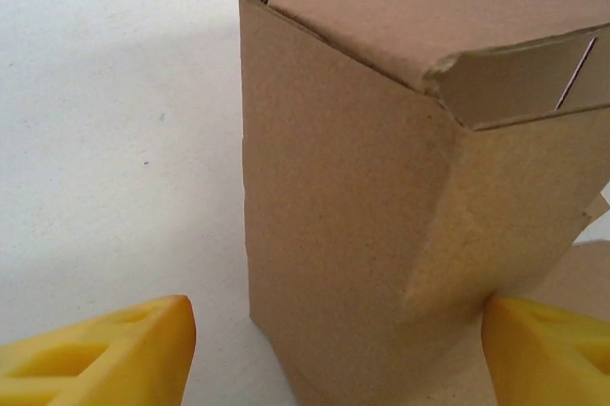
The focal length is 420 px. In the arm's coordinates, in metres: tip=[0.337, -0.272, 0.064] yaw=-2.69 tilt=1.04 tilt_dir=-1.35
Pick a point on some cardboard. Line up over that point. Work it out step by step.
Cardboard: pixel (434, 149)
Spot straight below the gripper: (345, 315)
Gap right in the picture ≈ -0.009 m, ignoring height (the point only appears right of the landing spot because of the viewpoint)
Gap up in the picture ≈ 0.009 m
Picture right, in the arm's axes = (cos(yaw), sin(yaw)) = (cos(-2.69), sin(-2.69)) = (-0.900, -0.436)
Picture up, in the arm's axes = (-sin(yaw), cos(yaw)) = (0.436, -0.900)
Move = gap right × picture right + gap up × picture up = -0.009 × (-0.900, -0.436) + 0.009 × (0.436, -0.900) = (0.012, -0.004) m
New position = tip + move = (0.337, -0.272) + (0.012, -0.004) = (0.349, -0.276) m
Length of the move = √(0.012² + (-0.004)²) = 0.013 m
Already lined up (within 0.02 m)? 0.013 < 0.02, so yes
